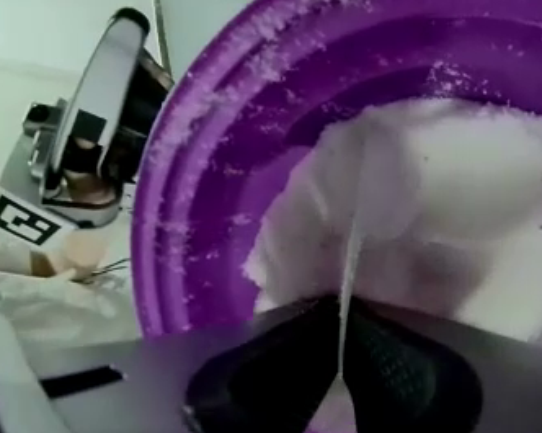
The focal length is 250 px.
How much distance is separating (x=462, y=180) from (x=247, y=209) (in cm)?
8.1

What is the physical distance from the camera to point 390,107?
0.232 feet

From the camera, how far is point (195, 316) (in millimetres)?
96

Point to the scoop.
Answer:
[356, 244]

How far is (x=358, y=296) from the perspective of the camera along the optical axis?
0.102 meters

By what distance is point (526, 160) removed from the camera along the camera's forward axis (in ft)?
0.157

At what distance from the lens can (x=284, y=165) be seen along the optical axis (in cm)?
9.4

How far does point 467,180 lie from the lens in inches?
2.50

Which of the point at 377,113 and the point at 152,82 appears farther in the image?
the point at 152,82

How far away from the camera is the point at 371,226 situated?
10.0 centimetres

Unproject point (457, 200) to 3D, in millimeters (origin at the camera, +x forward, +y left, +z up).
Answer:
(67, -62, 4)

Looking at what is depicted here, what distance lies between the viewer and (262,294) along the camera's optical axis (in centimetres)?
11.1

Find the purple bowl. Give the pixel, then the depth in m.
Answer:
(204, 165), 0.073 m

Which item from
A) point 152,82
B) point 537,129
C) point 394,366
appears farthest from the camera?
point 152,82

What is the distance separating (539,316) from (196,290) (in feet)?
0.388

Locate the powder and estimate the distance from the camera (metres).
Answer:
(490, 203), 0.059 metres

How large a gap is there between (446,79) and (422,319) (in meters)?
0.080

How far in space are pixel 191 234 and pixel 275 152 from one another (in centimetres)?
4.0

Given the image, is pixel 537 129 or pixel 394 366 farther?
pixel 394 366

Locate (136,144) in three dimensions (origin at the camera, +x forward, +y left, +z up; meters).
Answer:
(0.206, 0.118, 0.058)
